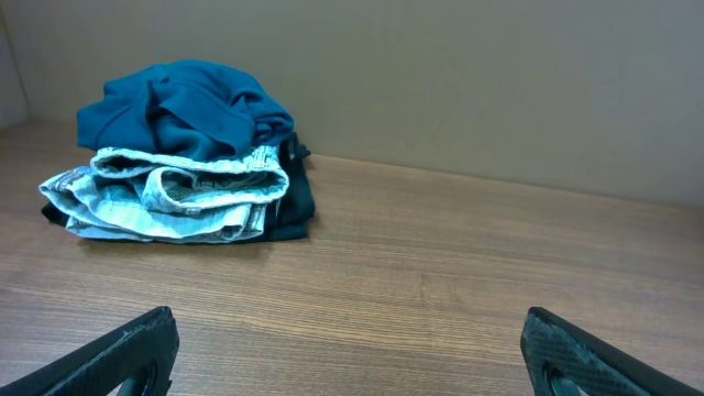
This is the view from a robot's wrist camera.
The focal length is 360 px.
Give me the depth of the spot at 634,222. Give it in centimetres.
56.9 centimetres, roughly.

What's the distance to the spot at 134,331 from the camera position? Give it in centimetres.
The camera is 7.8 centimetres from the spot at 134,331.

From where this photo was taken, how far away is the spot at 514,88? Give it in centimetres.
Approximately 55.5 centimetres.

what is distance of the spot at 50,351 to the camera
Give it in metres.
0.253 metres from the camera.

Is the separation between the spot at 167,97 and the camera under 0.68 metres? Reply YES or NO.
YES.

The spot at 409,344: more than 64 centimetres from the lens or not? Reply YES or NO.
NO.

